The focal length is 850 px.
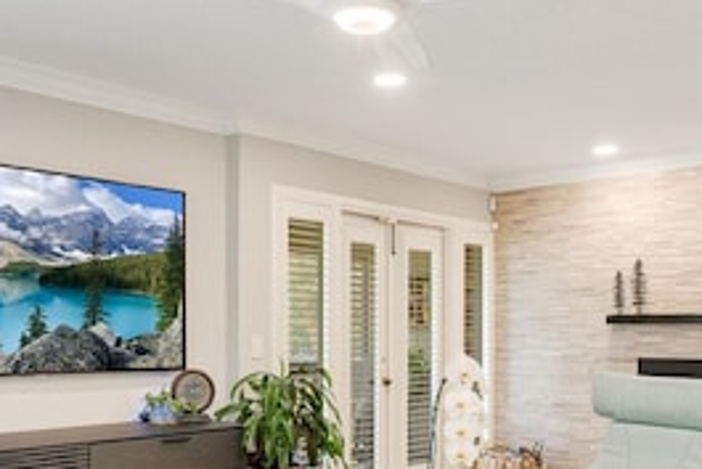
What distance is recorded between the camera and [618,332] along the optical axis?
6066mm

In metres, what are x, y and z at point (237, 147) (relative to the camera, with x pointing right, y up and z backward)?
(-0.65, 0.48, -4.85)

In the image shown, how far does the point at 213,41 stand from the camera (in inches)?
144

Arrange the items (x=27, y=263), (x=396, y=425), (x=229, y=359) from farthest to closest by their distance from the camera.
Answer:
(x=396, y=425), (x=229, y=359), (x=27, y=263)

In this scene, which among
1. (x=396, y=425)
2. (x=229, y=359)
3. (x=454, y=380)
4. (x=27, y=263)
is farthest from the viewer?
(x=396, y=425)

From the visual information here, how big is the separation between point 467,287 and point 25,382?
3.61m

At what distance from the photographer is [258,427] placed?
4.27m

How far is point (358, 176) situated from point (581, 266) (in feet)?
6.17

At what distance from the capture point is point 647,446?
3893mm

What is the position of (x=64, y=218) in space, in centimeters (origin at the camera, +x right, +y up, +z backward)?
(-138, 7, -405)

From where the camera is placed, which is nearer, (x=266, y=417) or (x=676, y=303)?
(x=266, y=417)

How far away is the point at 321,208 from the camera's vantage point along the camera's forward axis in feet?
17.4

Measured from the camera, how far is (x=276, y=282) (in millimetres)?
4929

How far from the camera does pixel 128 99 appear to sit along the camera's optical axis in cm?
438

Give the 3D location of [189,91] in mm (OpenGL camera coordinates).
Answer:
(-825, 708, -4391)

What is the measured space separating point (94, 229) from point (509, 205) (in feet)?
11.8

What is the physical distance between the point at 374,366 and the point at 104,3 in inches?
125

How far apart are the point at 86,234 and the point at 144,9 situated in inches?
50.8

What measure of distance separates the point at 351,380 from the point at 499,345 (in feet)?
5.45

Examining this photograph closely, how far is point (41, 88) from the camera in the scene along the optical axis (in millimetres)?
4053

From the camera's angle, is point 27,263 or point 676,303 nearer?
point 27,263

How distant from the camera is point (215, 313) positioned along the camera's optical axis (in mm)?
4726

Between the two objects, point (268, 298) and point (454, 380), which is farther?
point (268, 298)
